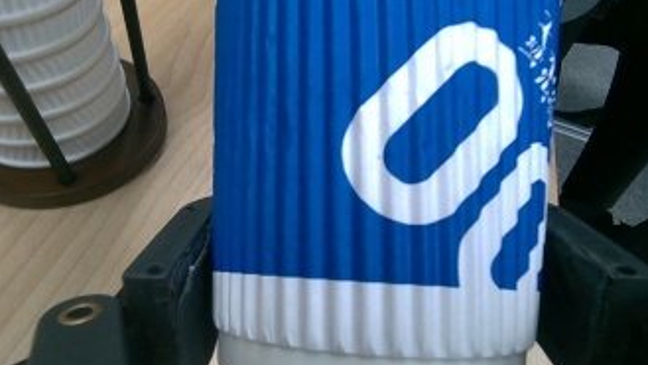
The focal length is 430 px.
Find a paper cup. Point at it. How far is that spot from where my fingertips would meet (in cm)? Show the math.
Where the fingertips would meet: pixel (358, 227), depth ~ 11.4 cm
Paper cup: pixel (387, 93), depth ~ 5.7 cm
Ahead = object depth - fingertip depth = 5.7 - 11.4 = -5.7 cm
Right of the fingertips ~ -0.1 cm
Down from the fingertips ~ -2.2 cm
Straight-line distance = sqrt(ahead**2 + right**2 + down**2) = sqrt((-5.7)**2 + (-0.1)**2 + (-2.2)**2) = 6.1 cm
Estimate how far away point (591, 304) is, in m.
0.065
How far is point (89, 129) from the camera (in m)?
0.201
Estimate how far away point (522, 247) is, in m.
0.063
